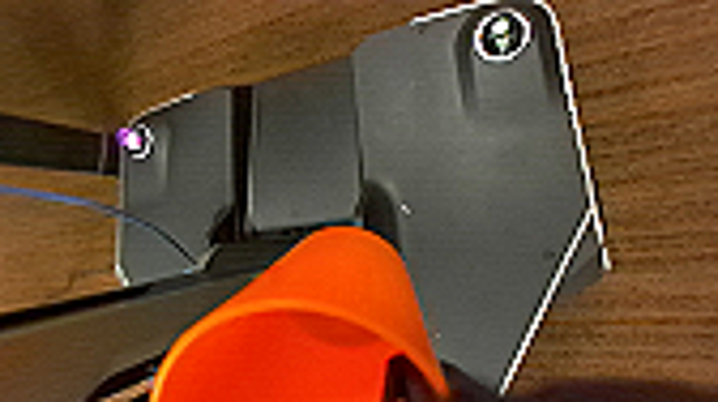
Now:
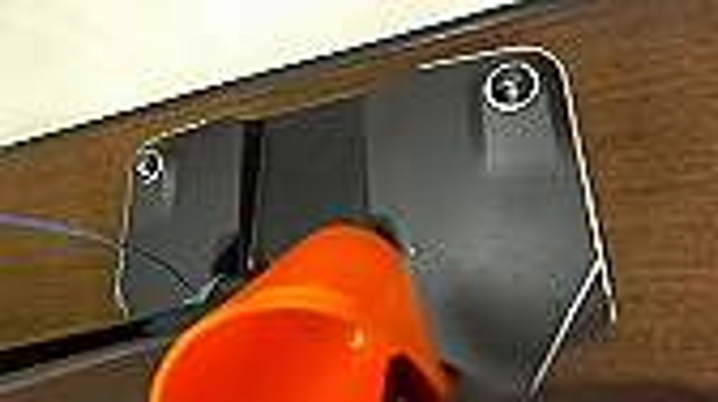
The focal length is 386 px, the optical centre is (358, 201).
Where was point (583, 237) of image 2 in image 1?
[574, 185]
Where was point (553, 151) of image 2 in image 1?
[544, 102]
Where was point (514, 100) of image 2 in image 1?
[506, 50]
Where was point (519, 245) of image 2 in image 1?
[512, 198]
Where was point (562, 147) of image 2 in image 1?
[553, 97]
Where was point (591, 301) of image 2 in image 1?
[583, 248]
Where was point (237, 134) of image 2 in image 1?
[225, 103]
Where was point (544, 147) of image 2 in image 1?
[536, 98]
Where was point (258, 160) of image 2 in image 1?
[249, 128]
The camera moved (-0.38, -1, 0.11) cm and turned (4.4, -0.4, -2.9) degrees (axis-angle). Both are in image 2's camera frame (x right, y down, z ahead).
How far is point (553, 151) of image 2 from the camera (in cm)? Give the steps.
Match in image 1: (544, 102)
Lens distortion: small
Without the rotation = (544, 102) rotated by (-4.4, 0.4, 2.9) degrees = (548, 142)
Shift in y = 142 − 151 = -9 px, too small to triangulate
Depth by eye ≈ 39.6 cm
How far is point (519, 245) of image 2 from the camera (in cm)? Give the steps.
Match in image 1: (512, 198)
Lens distortion: small
Without the rotation = (512, 198) rotated by (-4.4, 0.4, 2.9) degrees = (515, 236)
Shift in y = 236 − 245 = -9 px, too small to triangulate
Depth by eye ≈ 39.1 cm
